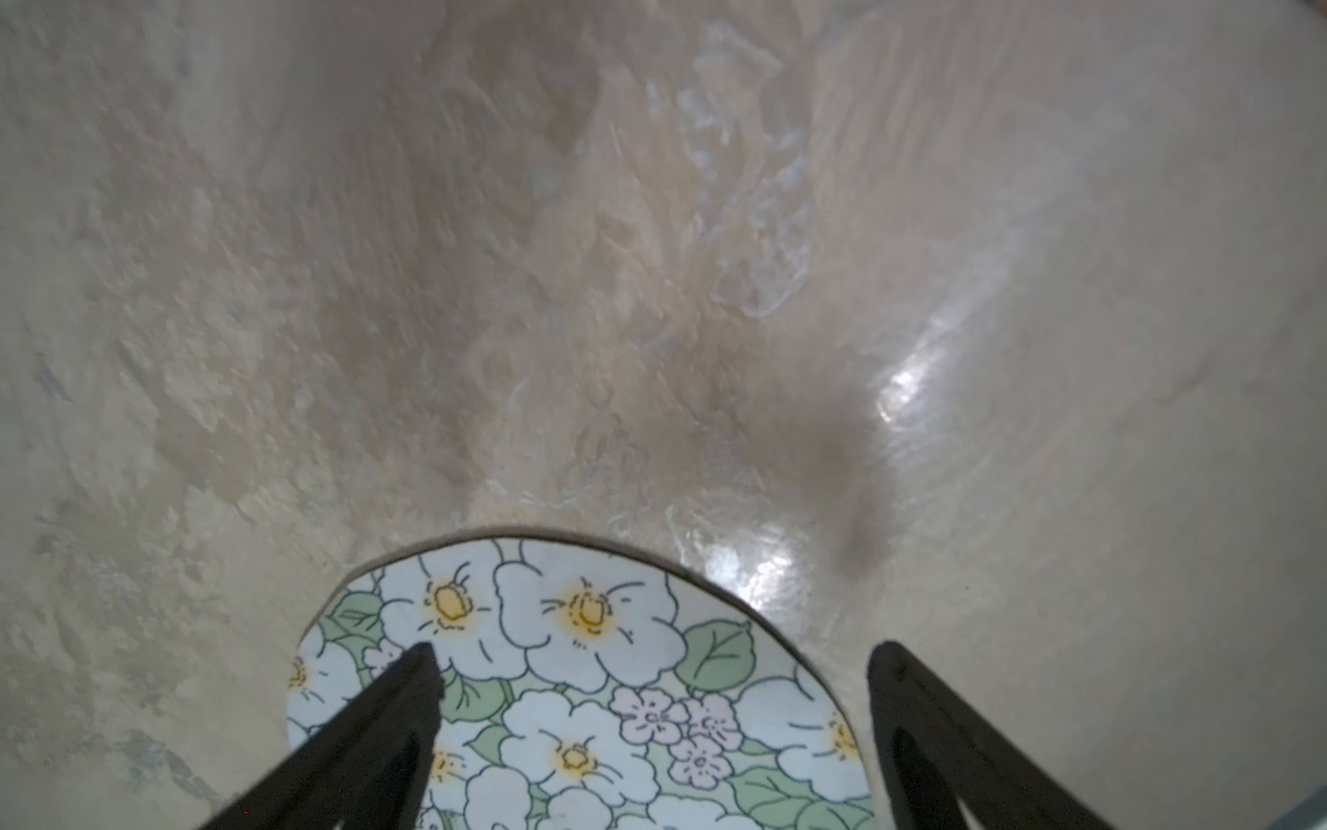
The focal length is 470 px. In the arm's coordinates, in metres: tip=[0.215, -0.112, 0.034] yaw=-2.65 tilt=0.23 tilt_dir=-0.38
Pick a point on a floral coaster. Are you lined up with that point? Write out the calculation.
Floral coaster: at (633, 710)
Spot straight below the gripper: (675, 581)
Error right in the picture ≈ -0.012 m
Error up in the picture ≈ -0.041 m
Picture right, in the arm's axes = (cos(yaw), sin(yaw)) = (cos(-2.65), sin(-2.65)) = (-0.882, -0.472)
Picture up, in the arm's axes = (-sin(yaw), cos(yaw)) = (0.472, -0.882)
Move = error right · picture right + error up · picture up = -0.012 · (-0.882, -0.472) + (-0.041) · (0.472, -0.882) = (-0.009, 0.042) m
Goal = tip + move = (0.215, -0.112) + (-0.009, 0.042) = (0.206, -0.070) m
Length of the move = √((-0.009)² + 0.042²) = 0.043 m
Lined up (within 0.02 m)? 0.043 ≥ 0.02, so no
